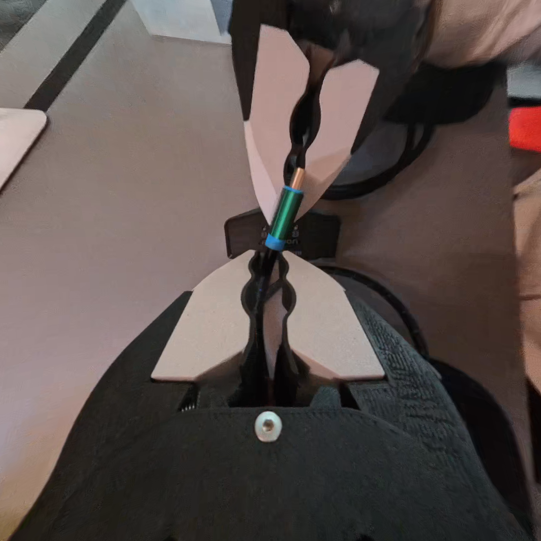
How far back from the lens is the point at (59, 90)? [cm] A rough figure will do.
34 cm.

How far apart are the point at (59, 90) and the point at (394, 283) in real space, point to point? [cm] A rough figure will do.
52 cm.

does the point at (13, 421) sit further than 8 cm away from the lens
Yes.

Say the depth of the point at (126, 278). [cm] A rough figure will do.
22 cm.

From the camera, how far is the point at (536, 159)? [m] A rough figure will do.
0.97 m.

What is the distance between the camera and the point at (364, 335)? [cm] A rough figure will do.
8 cm.

